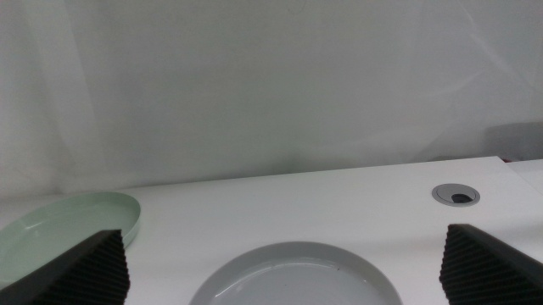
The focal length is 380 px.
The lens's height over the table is 26.1 cm.
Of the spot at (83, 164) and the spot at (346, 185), the spot at (346, 185) is lower.
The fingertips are 18.6 cm off the table.
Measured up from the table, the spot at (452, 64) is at 14.1 cm.
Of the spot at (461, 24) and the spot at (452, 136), the spot at (452, 136) is lower.
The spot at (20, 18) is 27.0 cm above the table.
